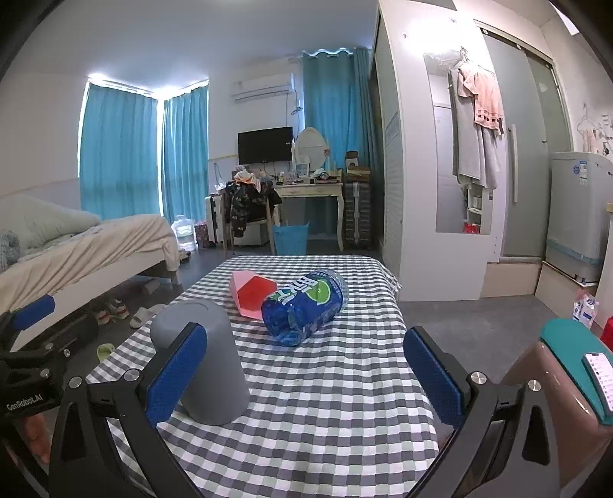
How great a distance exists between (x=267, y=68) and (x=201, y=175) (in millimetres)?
1852

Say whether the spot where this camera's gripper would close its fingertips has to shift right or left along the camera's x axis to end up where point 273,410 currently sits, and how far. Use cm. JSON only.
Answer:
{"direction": "left", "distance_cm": 3.1}

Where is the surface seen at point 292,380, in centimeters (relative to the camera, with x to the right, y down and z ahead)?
(-1.4, 12.9, 22.4)

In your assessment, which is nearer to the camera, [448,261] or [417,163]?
[417,163]

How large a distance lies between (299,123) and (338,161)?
2.327ft

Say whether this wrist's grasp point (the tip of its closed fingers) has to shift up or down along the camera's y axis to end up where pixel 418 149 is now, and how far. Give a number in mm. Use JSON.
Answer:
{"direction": "up", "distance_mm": 622}

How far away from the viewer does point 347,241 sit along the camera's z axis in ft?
8.305

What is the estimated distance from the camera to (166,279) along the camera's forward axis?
5.797ft

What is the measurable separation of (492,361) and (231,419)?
3.713 feet

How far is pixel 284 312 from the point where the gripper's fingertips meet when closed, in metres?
0.142

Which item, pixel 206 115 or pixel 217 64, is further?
pixel 206 115

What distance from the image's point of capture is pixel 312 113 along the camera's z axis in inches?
100.47

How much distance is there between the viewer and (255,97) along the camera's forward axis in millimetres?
2601

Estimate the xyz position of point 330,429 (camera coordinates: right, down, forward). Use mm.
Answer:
(21, 147, 162)

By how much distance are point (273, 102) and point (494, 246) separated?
2898 millimetres

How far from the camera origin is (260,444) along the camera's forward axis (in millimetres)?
149

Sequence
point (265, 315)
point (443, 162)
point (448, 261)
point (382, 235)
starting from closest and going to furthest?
point (265, 315)
point (443, 162)
point (448, 261)
point (382, 235)

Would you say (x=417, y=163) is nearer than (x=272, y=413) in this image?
No

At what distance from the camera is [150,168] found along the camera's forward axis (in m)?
2.961

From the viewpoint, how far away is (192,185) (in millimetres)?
3232

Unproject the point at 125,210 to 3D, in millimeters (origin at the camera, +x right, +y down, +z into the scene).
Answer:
(-2559, -662, 2604)

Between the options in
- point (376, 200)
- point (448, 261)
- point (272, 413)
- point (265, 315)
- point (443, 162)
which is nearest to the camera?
point (272, 413)

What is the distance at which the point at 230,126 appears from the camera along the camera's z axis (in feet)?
9.159

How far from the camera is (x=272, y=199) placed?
2160 mm

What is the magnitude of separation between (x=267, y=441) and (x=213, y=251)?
108.50 inches

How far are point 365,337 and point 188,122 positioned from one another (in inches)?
156.57

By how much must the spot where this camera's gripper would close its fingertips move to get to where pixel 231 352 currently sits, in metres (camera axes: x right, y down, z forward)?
(-0.060, 0.040, 0.042)
